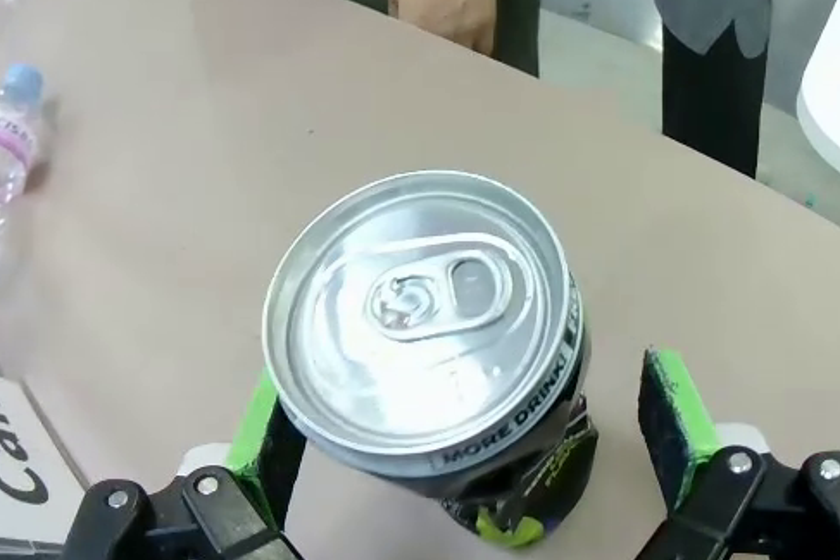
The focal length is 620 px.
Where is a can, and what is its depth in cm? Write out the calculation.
Position in the image: (425, 336)
Edges: (323, 451), (545, 219)
Size in pixels = sqrt((545 - 323)^2 + (451 - 219)^2) = 321 px
True size: about 5.4 cm
Depth = focal length * true size / size in pixels = 620 * 5.4 / 321 = 10.4 cm
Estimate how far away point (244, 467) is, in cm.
10.1
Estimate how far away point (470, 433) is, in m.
0.090
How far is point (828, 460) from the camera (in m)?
0.089
